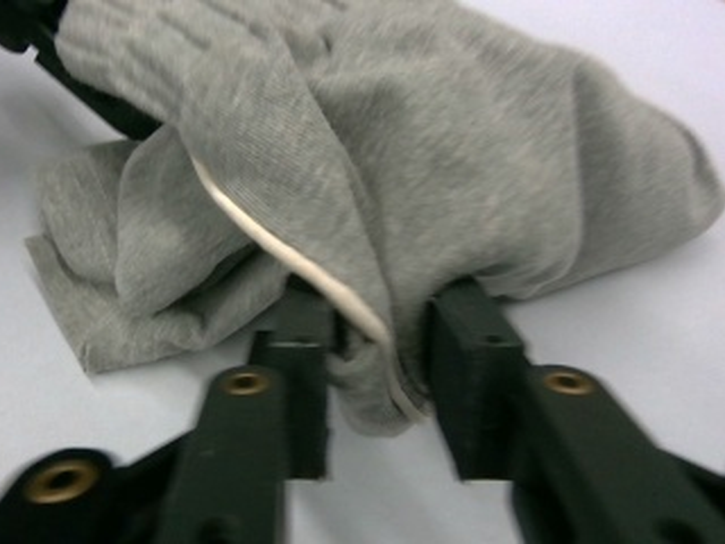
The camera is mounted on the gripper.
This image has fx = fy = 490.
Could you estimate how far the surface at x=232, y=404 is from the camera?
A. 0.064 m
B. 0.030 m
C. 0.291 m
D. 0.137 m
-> A.
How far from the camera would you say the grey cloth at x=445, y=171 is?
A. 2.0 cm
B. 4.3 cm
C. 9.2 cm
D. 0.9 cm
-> C.
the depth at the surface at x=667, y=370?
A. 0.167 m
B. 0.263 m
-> A.
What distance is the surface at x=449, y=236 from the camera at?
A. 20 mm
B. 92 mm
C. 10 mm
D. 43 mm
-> B.
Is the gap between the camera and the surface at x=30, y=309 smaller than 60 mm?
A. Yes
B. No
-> B.
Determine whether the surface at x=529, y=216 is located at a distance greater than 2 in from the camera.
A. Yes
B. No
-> A.
